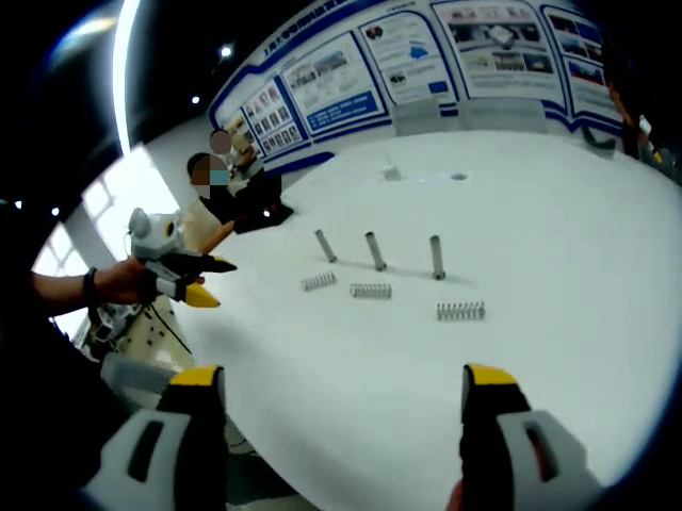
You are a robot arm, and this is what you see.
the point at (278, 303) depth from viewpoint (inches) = 13.1
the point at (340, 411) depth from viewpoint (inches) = 7.0
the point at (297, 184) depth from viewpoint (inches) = 34.2
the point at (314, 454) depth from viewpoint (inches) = 5.8
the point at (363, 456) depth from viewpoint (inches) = 5.3
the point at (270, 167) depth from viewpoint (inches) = 135.9
